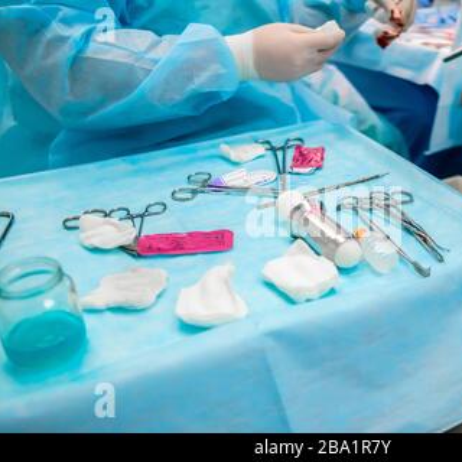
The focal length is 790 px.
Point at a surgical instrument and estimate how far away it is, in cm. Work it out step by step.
Location: (331, 188)
Edges: (257, 207), (387, 173)
Size in the image = sqrt((387 - 257)**2 + (207 - 173)**2) = 134 px
True size ~ 18.3 cm
Distance from the camera = focal length * true size / size in the image = 790 * 18.3 / 134 = 107.9 cm
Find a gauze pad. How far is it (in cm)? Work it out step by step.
Location: (127, 290)
Edges: (80, 303), (166, 279)
Size in the image = sqrt((166 - 80)**2 + (303 - 279)**2) = 89 px
True size ~ 10.1 cm
Distance from the camera = focal length * true size / size in the image = 790 * 10.1 / 89 = 89.7 cm
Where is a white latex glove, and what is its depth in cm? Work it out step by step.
Location: (283, 51)
Edges: (234, 57), (342, 41)
Size in the image = sqrt((342 - 234)**2 + (57 - 41)**2) = 109 px
True size ~ 16.9 cm
Distance from the camera = focal length * true size / size in the image = 790 * 16.9 / 109 = 122.5 cm
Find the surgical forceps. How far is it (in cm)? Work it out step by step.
Location: (208, 188)
Edges: (175, 189), (277, 189)
Size in the image = 277 - 175 = 102 px
True size ~ 14.4 cm
Distance from the camera = focal length * true size / size in the image = 790 * 14.4 / 102 = 111.5 cm
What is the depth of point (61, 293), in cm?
82.3
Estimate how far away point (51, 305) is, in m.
0.817
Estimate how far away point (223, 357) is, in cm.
82.7
